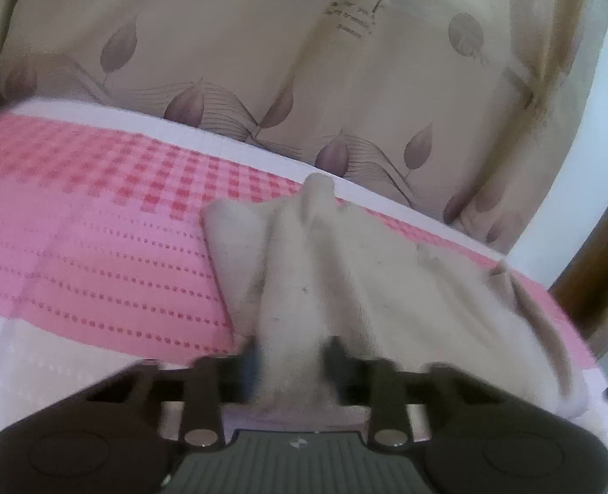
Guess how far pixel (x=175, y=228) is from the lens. 22.9 centimetres from the camera.
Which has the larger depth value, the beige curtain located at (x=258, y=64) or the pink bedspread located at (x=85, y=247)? The beige curtain is the more distant one.
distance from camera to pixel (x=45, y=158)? Pixel (x=45, y=158) sits about 22.3 centimetres away.
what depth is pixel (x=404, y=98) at It's 47.3 centimetres away.
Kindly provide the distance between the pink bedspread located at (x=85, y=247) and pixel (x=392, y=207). Just about 45.8 centimetres.
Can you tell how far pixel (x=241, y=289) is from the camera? Roughly 19.2 centimetres from the viewpoint.
